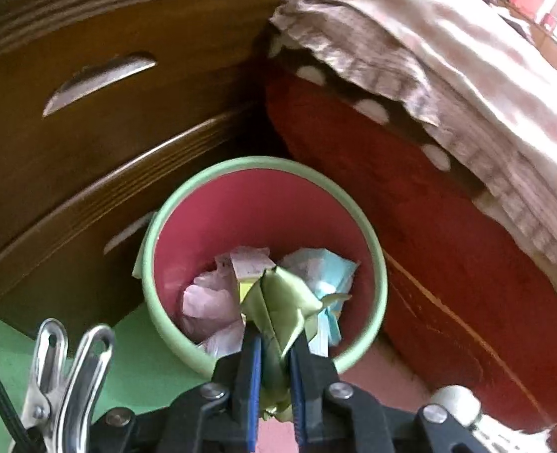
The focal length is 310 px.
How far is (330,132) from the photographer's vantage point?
1.078 feet

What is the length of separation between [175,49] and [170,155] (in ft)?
0.391

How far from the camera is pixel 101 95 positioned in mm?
184

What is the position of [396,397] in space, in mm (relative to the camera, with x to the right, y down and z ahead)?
(218, 305, 461)

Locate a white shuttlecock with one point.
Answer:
(502, 435)

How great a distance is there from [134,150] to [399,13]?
0.274m

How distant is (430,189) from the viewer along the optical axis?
0.960 ft

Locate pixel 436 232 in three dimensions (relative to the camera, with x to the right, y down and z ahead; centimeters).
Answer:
(17.8, 0.4, 31.2)

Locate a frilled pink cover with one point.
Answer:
(507, 76)

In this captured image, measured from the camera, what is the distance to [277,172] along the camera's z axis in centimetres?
35.2

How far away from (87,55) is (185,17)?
0.277ft

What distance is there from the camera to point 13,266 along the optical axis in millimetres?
191

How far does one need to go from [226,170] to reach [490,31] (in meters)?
0.316

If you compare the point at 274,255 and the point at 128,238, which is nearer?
the point at 128,238

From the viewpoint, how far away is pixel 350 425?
6.4 centimetres

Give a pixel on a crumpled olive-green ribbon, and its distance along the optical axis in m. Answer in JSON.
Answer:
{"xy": [280, 306], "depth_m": 0.116}

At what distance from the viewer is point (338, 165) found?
348 millimetres

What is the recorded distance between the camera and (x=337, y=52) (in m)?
0.245

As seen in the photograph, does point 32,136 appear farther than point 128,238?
No

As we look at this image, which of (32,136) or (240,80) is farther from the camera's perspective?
(240,80)
